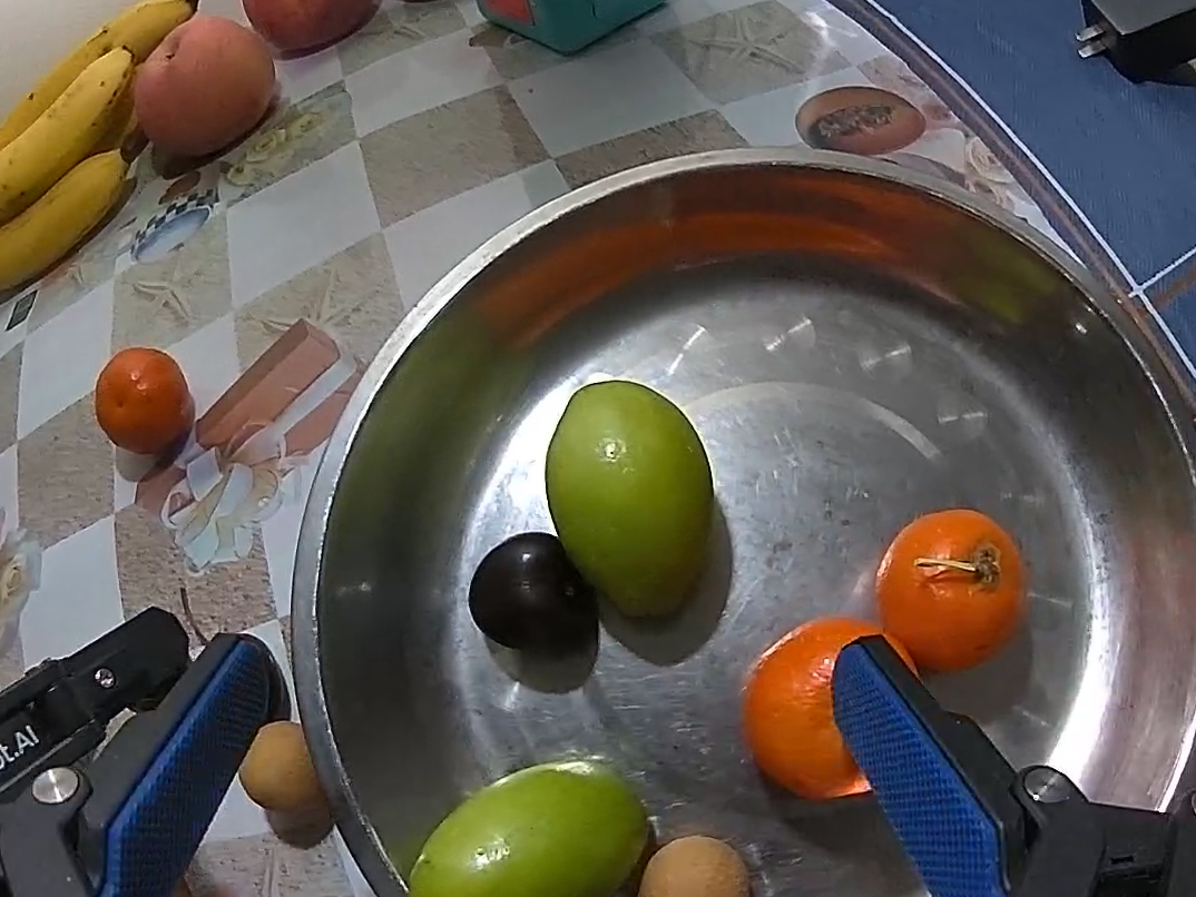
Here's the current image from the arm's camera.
If a vertical line is drawn on the image halfway between the tangerine at (952, 573) and the dark fruit at (532, 598), is the tangerine at (952, 573) to its right or left?
Right
Moving from the dark fruit at (532, 598) to the tangerine at (952, 573), does the horizontal pixel coordinate increase?
Yes
